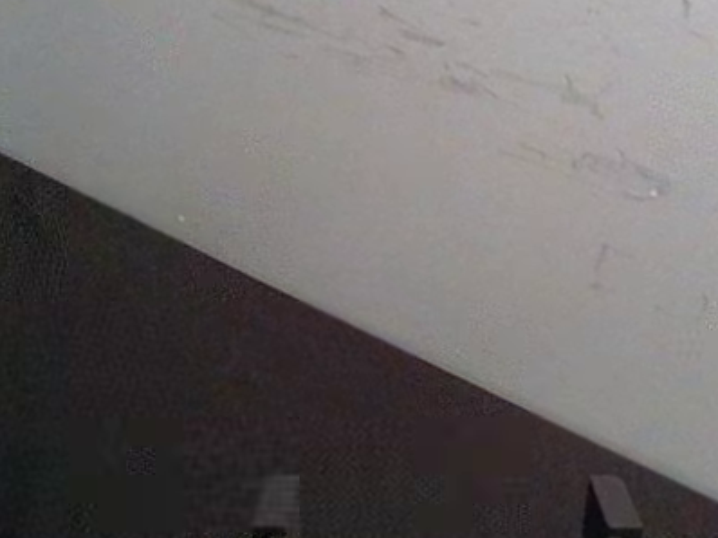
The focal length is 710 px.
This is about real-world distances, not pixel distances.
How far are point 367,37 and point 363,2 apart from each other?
0.018 metres

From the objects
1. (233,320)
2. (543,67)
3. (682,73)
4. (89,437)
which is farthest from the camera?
(233,320)

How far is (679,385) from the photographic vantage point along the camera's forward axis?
1.319 ft

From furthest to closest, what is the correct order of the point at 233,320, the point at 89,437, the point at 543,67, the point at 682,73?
the point at 233,320 → the point at 543,67 → the point at 682,73 → the point at 89,437

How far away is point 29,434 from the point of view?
30.6 centimetres

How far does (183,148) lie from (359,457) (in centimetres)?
23.0

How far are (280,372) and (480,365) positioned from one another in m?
0.130

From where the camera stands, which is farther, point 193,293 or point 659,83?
point 193,293

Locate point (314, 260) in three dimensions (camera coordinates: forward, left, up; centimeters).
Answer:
(45.7, 2.7, 0.5)

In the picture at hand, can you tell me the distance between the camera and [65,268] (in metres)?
0.407

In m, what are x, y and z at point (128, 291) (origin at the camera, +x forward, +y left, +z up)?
(0.408, 0.128, -0.013)

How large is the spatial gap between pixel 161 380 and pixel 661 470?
0.982 feet

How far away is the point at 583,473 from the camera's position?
394mm

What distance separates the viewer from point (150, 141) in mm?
467

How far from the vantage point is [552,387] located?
1.411 ft

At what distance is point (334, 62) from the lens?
0.408 m

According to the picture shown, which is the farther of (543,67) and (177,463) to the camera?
(543,67)

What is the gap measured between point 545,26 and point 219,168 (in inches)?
8.54

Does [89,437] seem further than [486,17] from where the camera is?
No

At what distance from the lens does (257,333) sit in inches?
16.20

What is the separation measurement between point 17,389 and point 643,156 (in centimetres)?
32.4

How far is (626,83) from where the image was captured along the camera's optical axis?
0.357 meters

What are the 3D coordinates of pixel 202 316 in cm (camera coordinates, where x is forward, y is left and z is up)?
(40.7, 8.7, -2.7)
